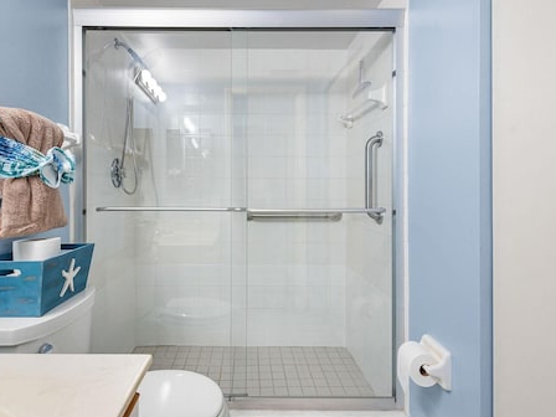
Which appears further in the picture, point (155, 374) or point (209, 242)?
point (209, 242)

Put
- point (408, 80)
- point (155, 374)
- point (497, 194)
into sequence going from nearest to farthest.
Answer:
point (497, 194)
point (155, 374)
point (408, 80)

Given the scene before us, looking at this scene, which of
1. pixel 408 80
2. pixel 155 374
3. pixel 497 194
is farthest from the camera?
pixel 408 80

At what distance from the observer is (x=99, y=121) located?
1608mm

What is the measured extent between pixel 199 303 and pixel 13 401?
51.6 inches

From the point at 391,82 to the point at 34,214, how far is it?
5.21 feet

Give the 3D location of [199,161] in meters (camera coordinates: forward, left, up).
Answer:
(1.75, 0.43, 0.25)

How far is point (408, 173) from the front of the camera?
1.61 m

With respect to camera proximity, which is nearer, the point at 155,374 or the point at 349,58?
the point at 155,374

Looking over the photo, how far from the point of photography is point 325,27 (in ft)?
5.27

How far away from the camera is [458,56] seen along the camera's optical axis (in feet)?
3.92

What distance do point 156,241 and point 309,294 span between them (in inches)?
35.1

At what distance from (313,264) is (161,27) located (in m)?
1.44

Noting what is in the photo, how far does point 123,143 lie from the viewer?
170 cm

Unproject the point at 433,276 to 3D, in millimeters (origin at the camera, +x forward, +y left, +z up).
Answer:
(1398, -595, -259)

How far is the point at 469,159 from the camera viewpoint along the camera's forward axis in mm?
1144

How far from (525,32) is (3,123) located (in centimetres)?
150

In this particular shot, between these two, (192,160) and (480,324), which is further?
(192,160)

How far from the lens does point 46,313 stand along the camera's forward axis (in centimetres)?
97

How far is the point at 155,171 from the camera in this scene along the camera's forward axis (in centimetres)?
174

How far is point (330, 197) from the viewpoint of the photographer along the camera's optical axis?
1832 mm

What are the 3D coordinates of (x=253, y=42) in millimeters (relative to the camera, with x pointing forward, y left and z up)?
(1653, 128, 834)

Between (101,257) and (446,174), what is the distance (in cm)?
160
